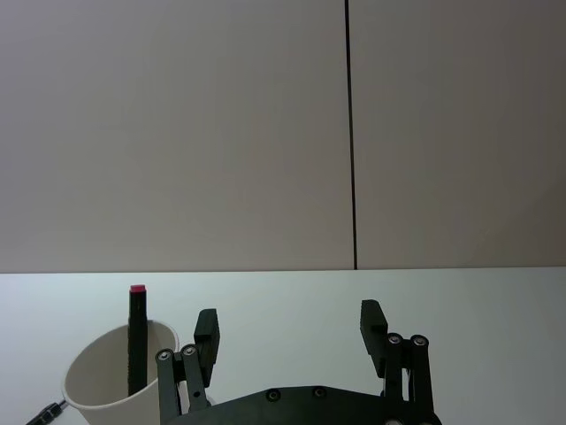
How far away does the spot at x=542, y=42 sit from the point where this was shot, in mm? 377
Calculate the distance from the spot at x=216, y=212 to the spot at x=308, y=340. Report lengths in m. 0.235
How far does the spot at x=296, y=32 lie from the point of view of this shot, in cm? 41.2
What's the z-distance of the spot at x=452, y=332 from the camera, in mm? 417
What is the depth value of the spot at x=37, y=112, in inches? 20.0
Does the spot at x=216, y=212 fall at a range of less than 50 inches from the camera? yes
